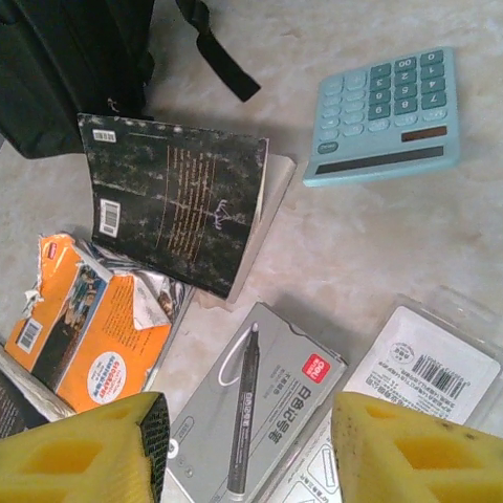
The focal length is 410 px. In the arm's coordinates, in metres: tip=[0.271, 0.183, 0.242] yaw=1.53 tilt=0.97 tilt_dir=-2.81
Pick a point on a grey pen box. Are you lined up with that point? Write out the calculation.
Grey pen box: pixel (301, 371)
Spot straight below the gripper: (404, 431)
Offset right in the image ≈ -0.059 m
Offset up in the image ≈ 0.040 m
Image right, in the arm's axes = (cos(yaw), sin(yaw)) = (cos(1.53), sin(1.53)) = (0.041, 0.999)
Image up, in the arm's axes = (-sin(yaw), cos(yaw)) = (-0.999, 0.041)
Move = offset right * image right + offset up * image up = -0.059 * (0.041, 0.999) + 0.040 * (-0.999, 0.041) = (-0.042, -0.057) m
Target = tip + move = (0.271, 0.183) + (-0.042, -0.057) = (0.229, 0.126) m
Distance to move = sqrt((-0.042)^2 + (-0.057)^2) = 0.071 m
Lined up (within 0.02 m)? 0.071 >= 0.02, so no
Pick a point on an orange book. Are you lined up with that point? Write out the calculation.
Orange book: pixel (91, 334)
Spot straight below the gripper: (404, 431)
Offset right in the image ≈ -0.296 m
Offset up in the image ≈ 0.097 m
Image right, in the arm's axes = (cos(yaw), sin(yaw)) = (cos(1.53), sin(1.53)) = (0.041, 0.999)
Image up, in the arm's axes = (-sin(yaw), cos(yaw)) = (-0.999, 0.041)
Move = offset right * image right + offset up * image up = -0.296 * (0.041, 0.999) + 0.097 * (-0.999, 0.041) = (-0.109, -0.292) m
Target = tip + move = (0.271, 0.183) + (-0.109, -0.292) = (0.162, -0.109) m
Distance to move = sqrt((-0.109)^2 + (-0.292)^2) = 0.312 m
Lined up (within 0.02 m)? 0.312 >= 0.02, so no
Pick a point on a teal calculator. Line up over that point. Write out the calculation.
Teal calculator: pixel (387, 114)
Spot straight below the gripper: (404, 431)
Offset right in the image ≈ 0.028 m (measured parallel to the ground, though from here the point appears left of the landing spot)
Offset up in the image ≈ 0.244 m
Image right, in the arm's axes = (cos(yaw), sin(yaw)) = (cos(1.53), sin(1.53)) = (0.041, 0.999)
Image up, in the arm's axes = (-sin(yaw), cos(yaw)) = (-0.999, 0.041)
Move = offset right * image right + offset up * image up = 0.028 * (0.041, 0.999) + 0.244 * (-0.999, 0.041) = (-0.243, 0.038) m
Target = tip + move = (0.271, 0.183) + (-0.243, 0.038) = (0.028, 0.221) m
Distance to move = sqrt((-0.243)^2 + 0.038^2) = 0.246 m
Lined up before the move (within 0.02 m)? 0.246 >= 0.02, so no
